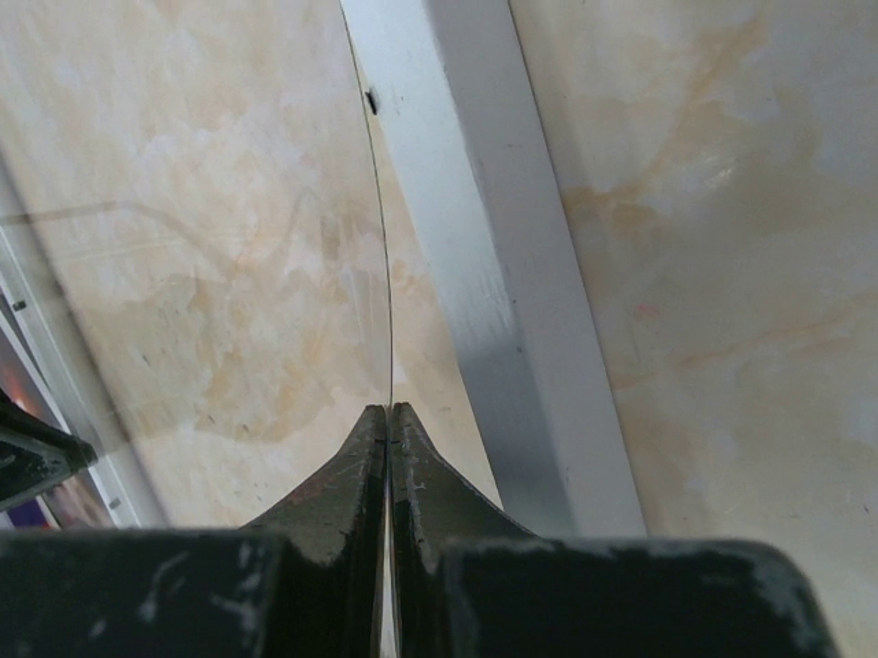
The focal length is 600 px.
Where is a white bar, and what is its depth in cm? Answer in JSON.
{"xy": [436, 47], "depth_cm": 11.1}
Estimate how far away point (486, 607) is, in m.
0.03
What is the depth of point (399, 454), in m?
0.11
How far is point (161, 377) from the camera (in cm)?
29.8
